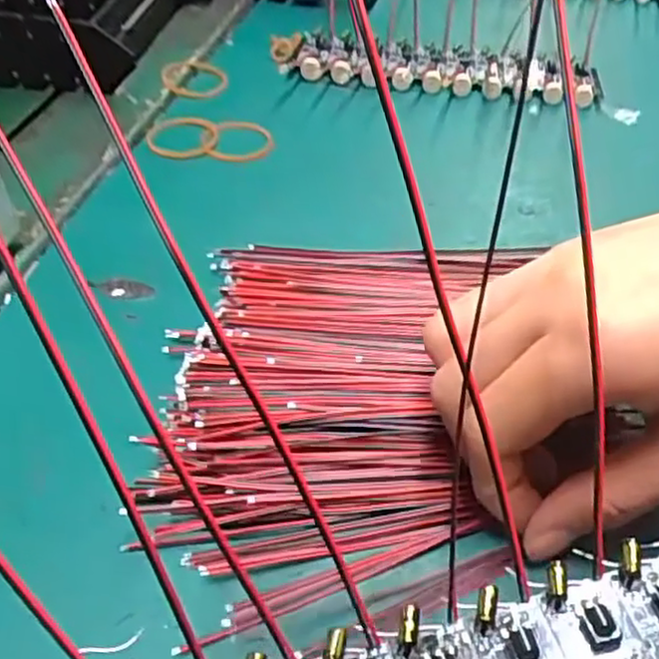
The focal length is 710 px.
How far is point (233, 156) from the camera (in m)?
0.325
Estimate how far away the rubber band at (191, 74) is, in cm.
36.0
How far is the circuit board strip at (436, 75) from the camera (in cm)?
38.1
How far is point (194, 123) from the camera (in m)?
0.324
